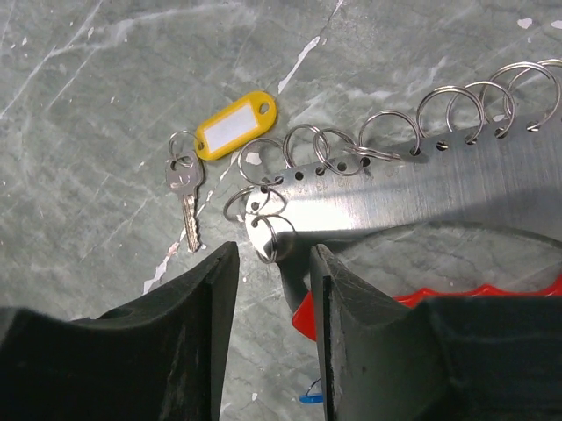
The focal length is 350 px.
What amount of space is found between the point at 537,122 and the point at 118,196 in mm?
211

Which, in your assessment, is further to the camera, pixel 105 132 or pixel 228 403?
pixel 105 132

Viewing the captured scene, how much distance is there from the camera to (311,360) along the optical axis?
15.9cm

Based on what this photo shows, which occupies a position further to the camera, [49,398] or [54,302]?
[54,302]

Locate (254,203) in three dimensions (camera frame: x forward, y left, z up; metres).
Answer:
(0.170, 0.016, 0.002)

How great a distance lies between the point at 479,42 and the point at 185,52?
0.142 m

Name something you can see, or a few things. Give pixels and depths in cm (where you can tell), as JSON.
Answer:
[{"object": "keyring", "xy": [366, 153]}, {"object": "red tag", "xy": [423, 294]}, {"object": "silvery key", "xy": [186, 197], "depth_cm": 18.5}, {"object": "yellow label", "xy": [235, 125], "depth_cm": 17.0}]

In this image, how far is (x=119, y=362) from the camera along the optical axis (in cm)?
5.0

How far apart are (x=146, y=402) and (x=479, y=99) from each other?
0.144m

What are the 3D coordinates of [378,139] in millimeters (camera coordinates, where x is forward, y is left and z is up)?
(147, -39, 29)

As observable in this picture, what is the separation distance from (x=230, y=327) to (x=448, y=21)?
0.148 m

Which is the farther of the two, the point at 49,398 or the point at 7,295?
the point at 7,295

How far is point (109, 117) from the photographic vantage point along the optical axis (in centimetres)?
20.9

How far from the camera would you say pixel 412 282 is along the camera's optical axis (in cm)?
14.2

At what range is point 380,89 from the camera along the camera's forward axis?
146 mm

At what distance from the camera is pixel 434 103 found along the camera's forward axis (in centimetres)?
13.8

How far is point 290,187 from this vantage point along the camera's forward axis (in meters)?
0.163

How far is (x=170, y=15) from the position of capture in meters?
0.190
